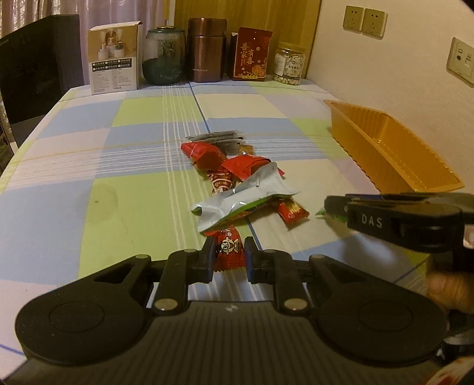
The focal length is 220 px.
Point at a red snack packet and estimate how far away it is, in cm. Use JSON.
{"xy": [228, 250], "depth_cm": 14.8}
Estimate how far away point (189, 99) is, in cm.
47.9
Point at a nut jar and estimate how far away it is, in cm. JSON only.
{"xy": [288, 63], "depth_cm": 60.8}
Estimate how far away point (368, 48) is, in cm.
45.1
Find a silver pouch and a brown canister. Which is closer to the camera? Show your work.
Silver pouch: pixel (245, 198), depth ≈ 22.2 cm
Brown canister: pixel (207, 50), depth ≈ 52.2 cm
Compare the depths: 22.2 < 52.2
Closer to the camera: silver pouch
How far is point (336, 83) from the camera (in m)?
0.620
